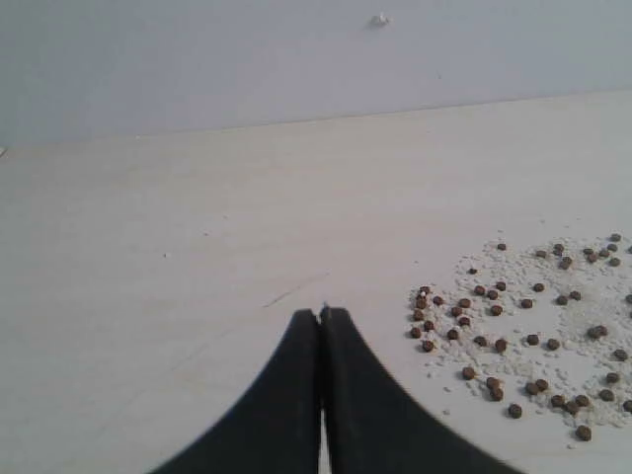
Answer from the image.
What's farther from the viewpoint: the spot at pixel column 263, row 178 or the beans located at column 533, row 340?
The spot at pixel column 263, row 178
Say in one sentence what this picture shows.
Small dark brown, bean-like pieces are scattered on a pale surface, with a dark pointed gripper part reaching in from the bottom of the view.
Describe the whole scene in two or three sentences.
A broad, pale surface fills most of the view, with a straight back edge and a plain grey area beyond it. Many small, dark brown, rounded pieces lie scattered over the right side, with tiny specks among them, while the left side is mostly bare. A dark, pointed part of the gripper comes up from the bottom.
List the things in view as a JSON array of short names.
["small dark brown rounded pieces", "tiny specks", "pale surface", "dark pointed gripper part", "small pale object beyond the back edge"]
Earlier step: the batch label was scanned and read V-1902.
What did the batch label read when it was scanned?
V-1902
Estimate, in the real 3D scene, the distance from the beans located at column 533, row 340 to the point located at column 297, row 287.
17.7 cm
